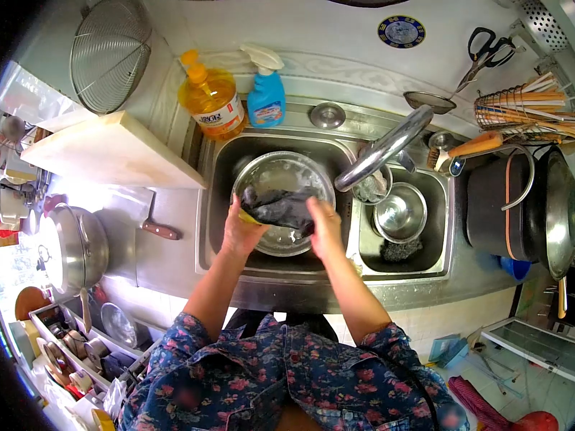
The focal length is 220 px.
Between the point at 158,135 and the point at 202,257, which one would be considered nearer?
the point at 158,135

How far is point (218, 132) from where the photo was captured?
1.552 ft

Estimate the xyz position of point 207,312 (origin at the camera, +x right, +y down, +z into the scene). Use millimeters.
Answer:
(-142, 167, 340)

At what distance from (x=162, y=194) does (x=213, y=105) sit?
0.918 ft

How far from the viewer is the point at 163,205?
1.770 ft

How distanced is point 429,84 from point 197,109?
20.38 inches

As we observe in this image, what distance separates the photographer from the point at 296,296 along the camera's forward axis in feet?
1.855

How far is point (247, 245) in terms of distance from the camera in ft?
1.518

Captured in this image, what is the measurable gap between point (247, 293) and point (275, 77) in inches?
20.58

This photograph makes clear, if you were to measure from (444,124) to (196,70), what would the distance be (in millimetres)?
629

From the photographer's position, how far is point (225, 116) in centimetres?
42.5

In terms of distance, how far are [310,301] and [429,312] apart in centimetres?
134.1

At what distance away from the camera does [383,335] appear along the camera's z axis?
1.050 ft

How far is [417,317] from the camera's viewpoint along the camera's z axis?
1341mm

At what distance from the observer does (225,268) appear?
402 mm

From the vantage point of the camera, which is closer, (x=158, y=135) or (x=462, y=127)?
(x=158, y=135)

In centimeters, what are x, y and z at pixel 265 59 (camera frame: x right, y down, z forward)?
(-4.5, -26.1, 30.4)

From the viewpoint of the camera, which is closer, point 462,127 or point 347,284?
point 347,284

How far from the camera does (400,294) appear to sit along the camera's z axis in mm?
543

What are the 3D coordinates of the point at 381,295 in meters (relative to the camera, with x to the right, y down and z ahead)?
(0.255, 0.224, 0.543)

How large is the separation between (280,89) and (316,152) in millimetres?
433
